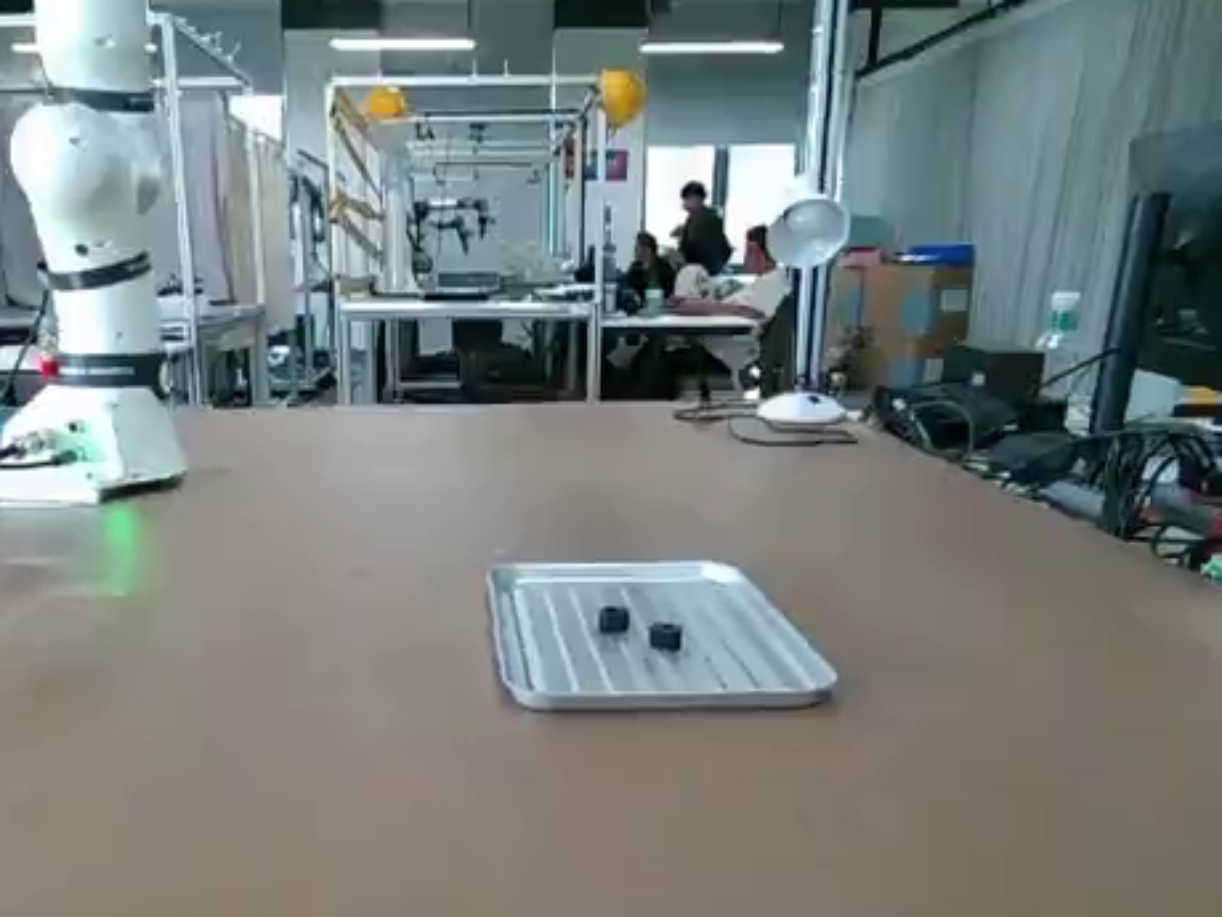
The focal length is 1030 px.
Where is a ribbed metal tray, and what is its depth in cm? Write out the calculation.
Position in the image: (742, 657)
Edges: (492, 635), (800, 635)
Span in the image = 800 − 492 = 308 px
Physical span ≈ 20.2 cm
Depth = focal length × physical span / span in the image = 1030 × 20.2 / 308 = 67.6 cm
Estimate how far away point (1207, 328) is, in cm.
127.7
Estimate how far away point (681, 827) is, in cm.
47.2
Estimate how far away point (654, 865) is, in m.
0.444
